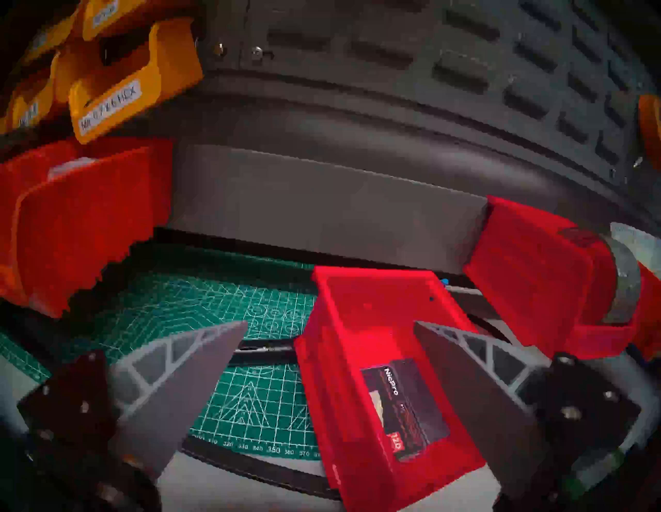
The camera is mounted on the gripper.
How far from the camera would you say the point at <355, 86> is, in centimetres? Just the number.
20.1
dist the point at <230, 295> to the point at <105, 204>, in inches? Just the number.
6.7
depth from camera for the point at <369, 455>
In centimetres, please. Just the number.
10.0
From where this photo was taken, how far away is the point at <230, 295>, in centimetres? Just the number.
28.1
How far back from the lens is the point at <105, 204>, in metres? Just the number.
0.131
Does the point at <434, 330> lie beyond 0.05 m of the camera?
Yes
